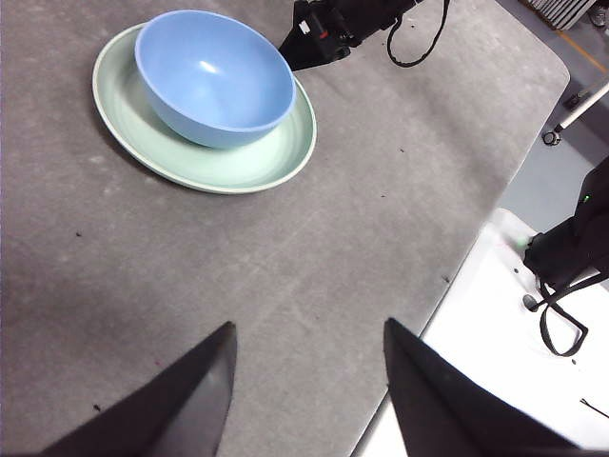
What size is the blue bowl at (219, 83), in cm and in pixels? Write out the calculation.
Actual size ≈ 13.3 cm
Edge pixels: (154, 19), (268, 133)
Size in the image = √((268 − 154)² + (133 − 19)²) = 161 px
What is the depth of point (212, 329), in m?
0.322
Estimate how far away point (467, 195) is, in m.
0.514
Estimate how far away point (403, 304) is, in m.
0.401
